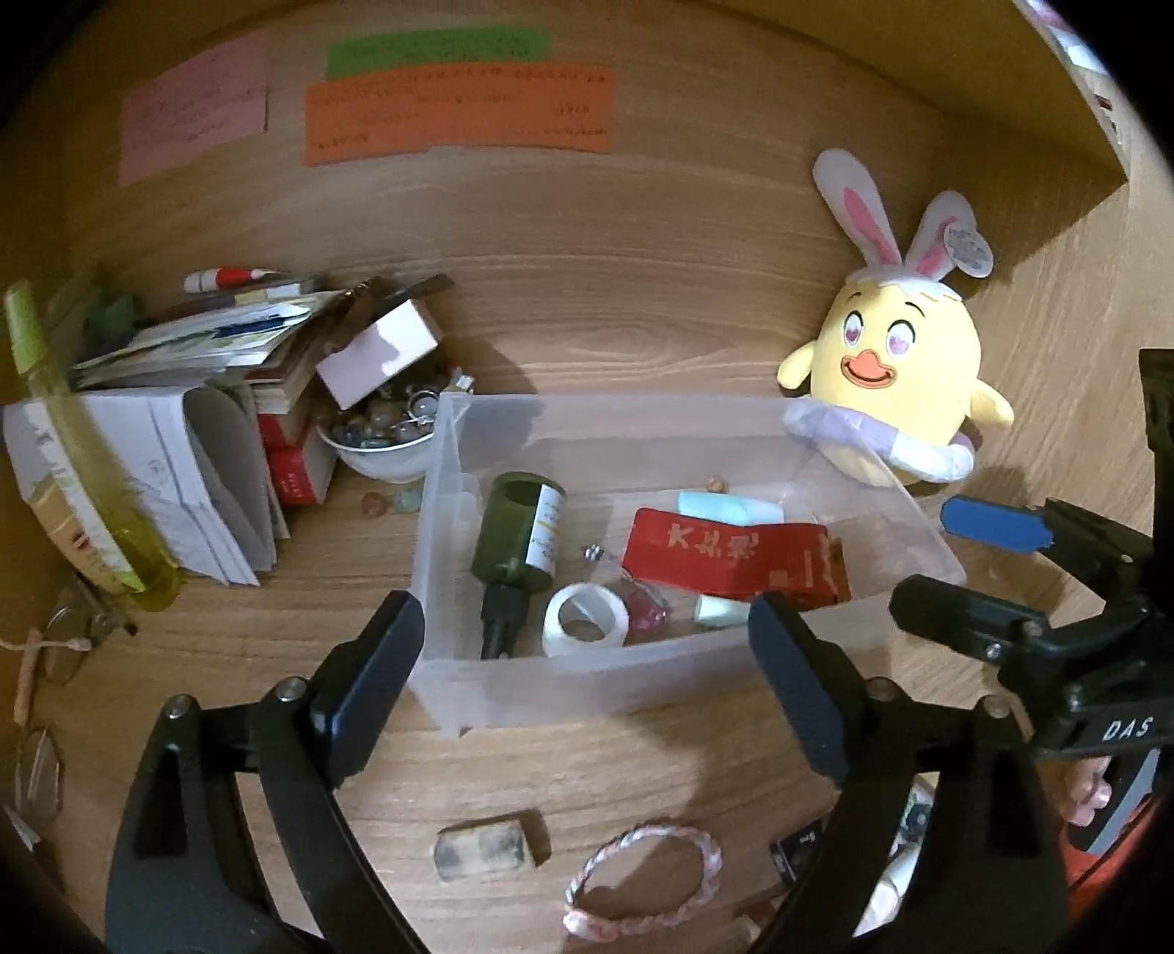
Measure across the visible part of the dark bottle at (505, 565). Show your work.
True size ≈ 3.9 cm
Edges: (473, 561), (553, 573)
Apparent size = √((553 - 473)² + (573 - 561)²) = 81 px
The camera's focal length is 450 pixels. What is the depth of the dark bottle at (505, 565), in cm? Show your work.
Depth = focal length · true size / apparent size = 450 · 3.9 / 81 = 21.7 cm
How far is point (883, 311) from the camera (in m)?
0.27
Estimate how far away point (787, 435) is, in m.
0.30
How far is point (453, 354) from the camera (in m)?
0.33
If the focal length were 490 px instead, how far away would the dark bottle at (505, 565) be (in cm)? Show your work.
Depth = focal length · true size / apparent size = 490 · 3.9 / 81 = 23.6 cm
